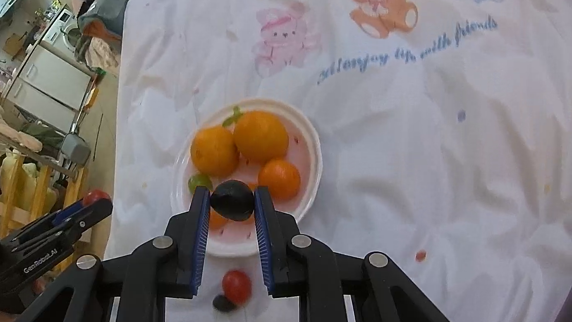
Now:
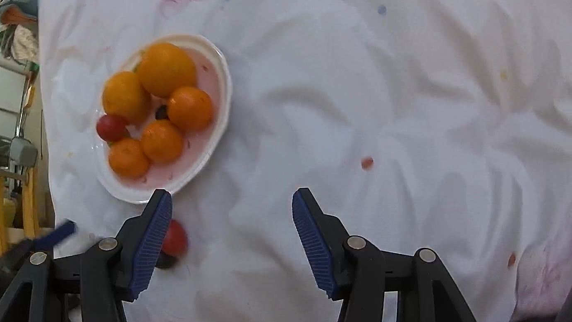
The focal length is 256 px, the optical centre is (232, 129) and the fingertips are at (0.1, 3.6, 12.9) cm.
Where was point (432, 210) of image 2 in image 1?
[461, 303]
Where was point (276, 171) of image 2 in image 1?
[347, 250]
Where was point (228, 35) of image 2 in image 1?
[322, 112]
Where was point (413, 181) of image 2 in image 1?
[452, 277]
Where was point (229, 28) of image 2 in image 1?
[324, 105]
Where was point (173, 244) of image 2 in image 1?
[237, 292]
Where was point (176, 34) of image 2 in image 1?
[272, 99]
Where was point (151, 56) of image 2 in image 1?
[250, 123]
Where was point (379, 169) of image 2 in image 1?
[429, 263]
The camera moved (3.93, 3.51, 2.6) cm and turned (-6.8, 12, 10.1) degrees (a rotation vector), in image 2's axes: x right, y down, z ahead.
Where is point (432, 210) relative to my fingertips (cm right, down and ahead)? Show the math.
Same point in image 1: (461, 303)
Lens distortion: too large to triangulate
Depth by eye: about 12.6 cm
Right of the camera: about 13.5 cm
Down from the camera: about 5.4 cm
Offset = (right, down, depth) - fingertips = (13.5, 5.4, 12.6) - (0.1, 3.6, 12.9) = (13.4, 1.8, -0.3) cm
Between the fingers? no
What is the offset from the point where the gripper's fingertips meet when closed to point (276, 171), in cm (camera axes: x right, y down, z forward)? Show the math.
Same point in image 1: (347, 250)
Lens distortion: too large to triangulate
Depth by eye: about 19.8 cm
Right of the camera = (x - centre x) * depth / focal length = (276 - 232) * 19.8 / 256 = 3.4 cm
Down from the camera = (y - centre y) * depth / focal length = (171 - 129) * 19.8 / 256 = 3.2 cm
Offset = (right, down, depth) - fingertips = (3.4, 3.2, 19.8) - (0.1, 3.6, 12.9) = (3.3, -0.4, 6.9) cm
Between the fingers? no
